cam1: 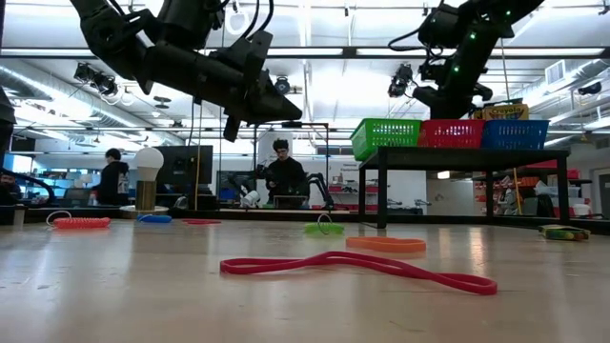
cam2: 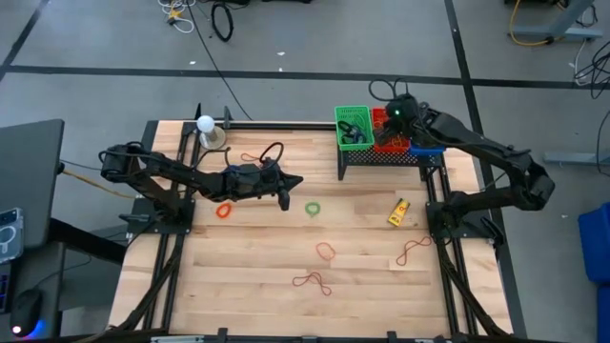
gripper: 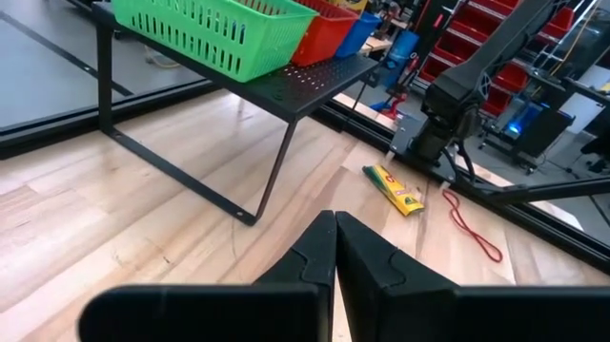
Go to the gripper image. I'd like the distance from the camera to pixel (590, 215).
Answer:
2.92 metres
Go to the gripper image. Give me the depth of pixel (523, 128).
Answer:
3.35 metres
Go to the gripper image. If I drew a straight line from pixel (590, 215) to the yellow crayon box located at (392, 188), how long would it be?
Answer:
3.59 metres
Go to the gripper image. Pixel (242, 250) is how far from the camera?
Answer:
0.29 metres
